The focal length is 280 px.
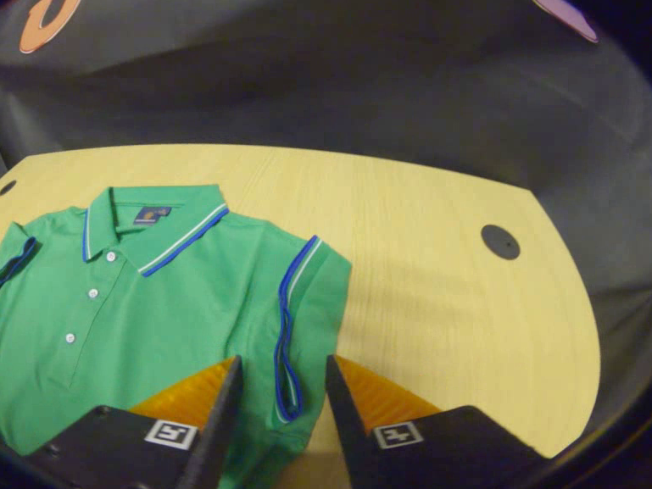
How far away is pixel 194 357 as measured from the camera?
0.139 m

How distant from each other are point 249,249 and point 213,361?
99 mm

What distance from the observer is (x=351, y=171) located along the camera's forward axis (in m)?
0.305

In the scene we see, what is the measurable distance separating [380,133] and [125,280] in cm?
35.1

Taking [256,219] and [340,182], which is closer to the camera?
[256,219]

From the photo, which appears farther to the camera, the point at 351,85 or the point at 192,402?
the point at 351,85

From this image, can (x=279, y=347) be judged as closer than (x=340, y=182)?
Yes

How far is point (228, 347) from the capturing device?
0.504 feet

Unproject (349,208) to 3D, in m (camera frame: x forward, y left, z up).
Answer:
(0.260, -0.023, 0.040)

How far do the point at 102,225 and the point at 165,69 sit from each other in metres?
0.288

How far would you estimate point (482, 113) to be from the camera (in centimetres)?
27.3

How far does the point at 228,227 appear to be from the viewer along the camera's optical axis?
0.715 feet

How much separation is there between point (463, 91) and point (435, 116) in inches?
2.37

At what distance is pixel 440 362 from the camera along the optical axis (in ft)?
0.547

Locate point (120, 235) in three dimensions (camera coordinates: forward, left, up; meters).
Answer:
(0.202, 0.192, 0.009)

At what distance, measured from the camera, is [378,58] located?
0.804ft

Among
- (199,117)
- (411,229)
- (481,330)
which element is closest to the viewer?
(481,330)

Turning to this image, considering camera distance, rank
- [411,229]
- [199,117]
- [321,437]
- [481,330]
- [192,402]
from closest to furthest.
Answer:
[192,402], [321,437], [481,330], [411,229], [199,117]

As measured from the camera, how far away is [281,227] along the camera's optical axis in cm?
23.3

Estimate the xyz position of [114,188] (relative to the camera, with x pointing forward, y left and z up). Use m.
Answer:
(0.237, 0.242, 0.075)

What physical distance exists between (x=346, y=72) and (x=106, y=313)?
0.375 m

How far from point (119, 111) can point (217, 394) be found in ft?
1.731

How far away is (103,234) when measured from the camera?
0.610 ft
